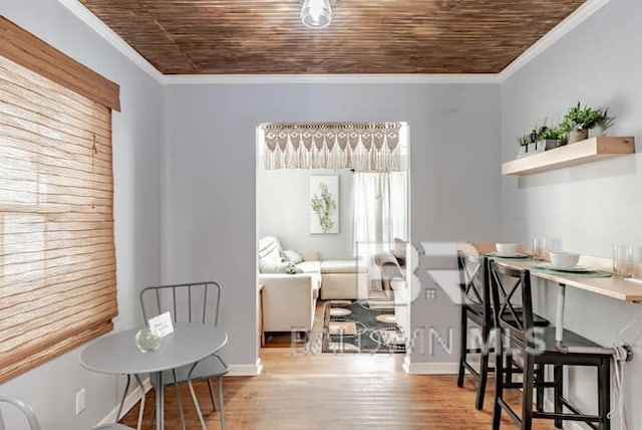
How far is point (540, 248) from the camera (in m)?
2.762
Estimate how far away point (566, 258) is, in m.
2.143
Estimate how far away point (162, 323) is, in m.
2.148
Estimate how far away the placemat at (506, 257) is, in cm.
278.1
